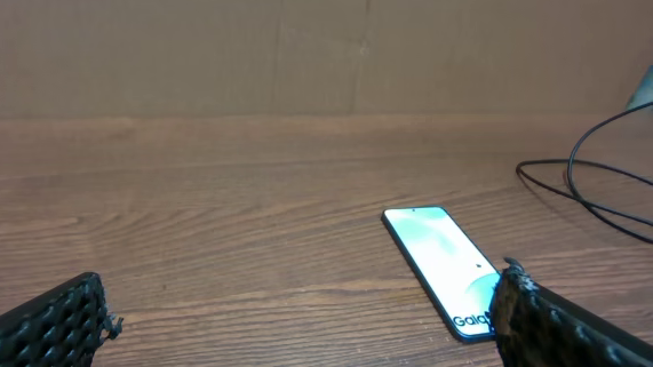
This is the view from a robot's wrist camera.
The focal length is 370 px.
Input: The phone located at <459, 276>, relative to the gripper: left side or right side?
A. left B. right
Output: B
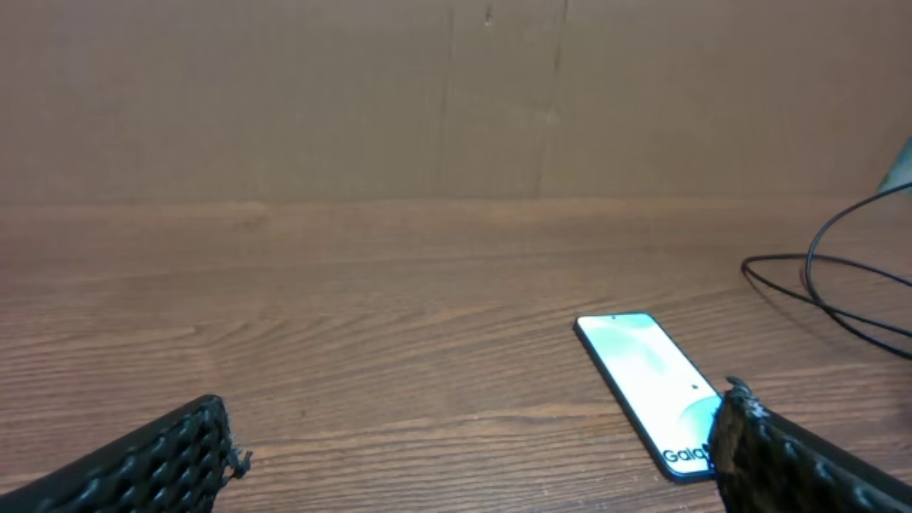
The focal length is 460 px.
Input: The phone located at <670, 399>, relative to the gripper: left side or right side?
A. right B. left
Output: A
